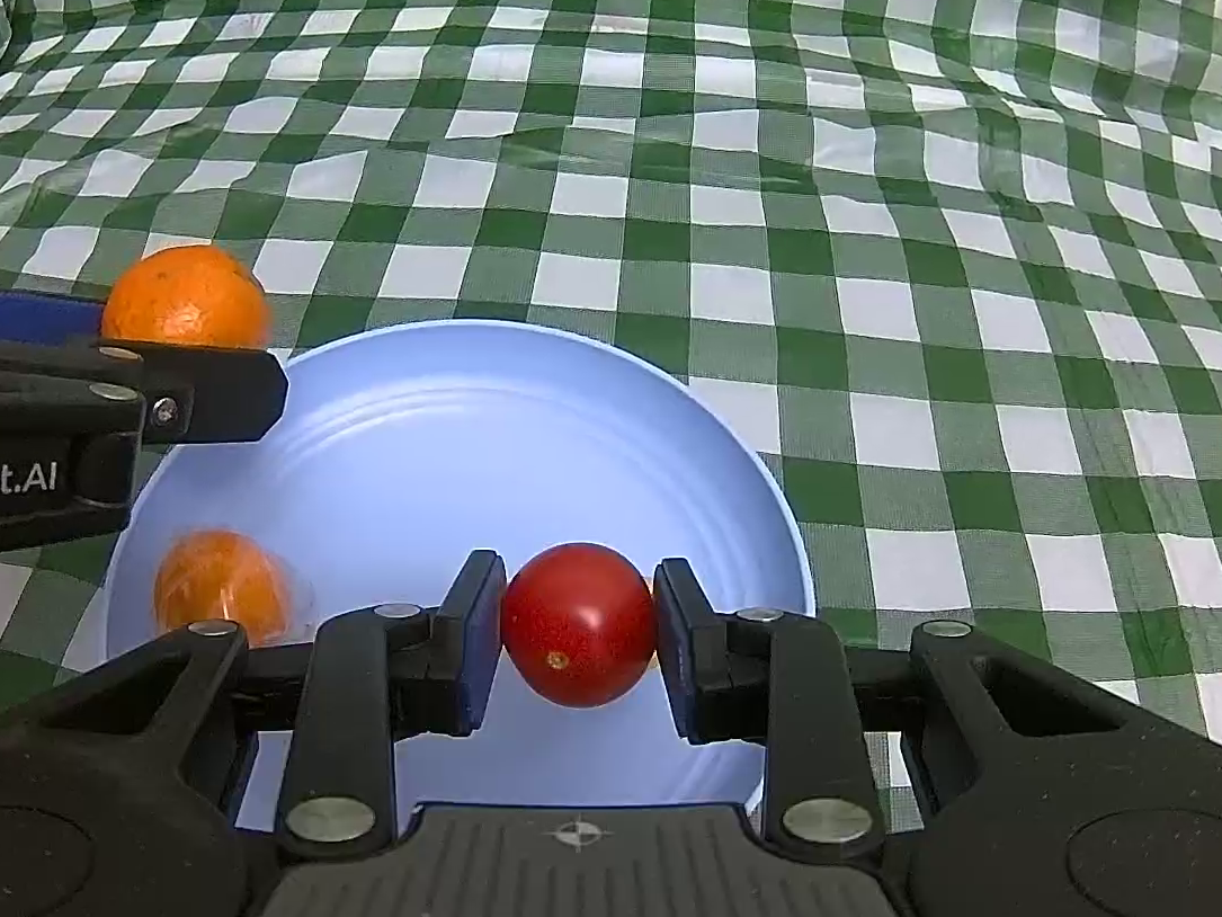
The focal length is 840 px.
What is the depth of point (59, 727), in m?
0.064
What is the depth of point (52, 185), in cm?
37.4
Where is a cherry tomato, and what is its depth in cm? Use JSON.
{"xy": [580, 623], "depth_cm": 12.9}
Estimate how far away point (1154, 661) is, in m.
0.227
